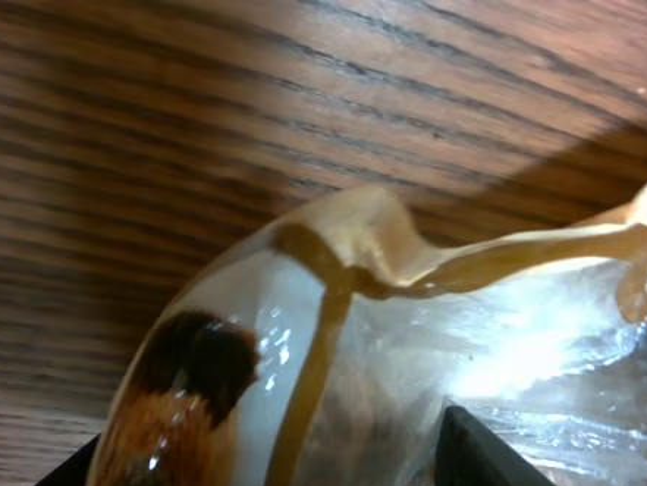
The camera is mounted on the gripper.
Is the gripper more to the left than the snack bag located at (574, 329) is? yes
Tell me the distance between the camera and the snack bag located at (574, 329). ~3.6 inches
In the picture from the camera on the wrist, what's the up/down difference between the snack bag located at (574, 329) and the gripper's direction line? up: 0.8 inches
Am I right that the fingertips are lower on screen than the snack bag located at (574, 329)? yes
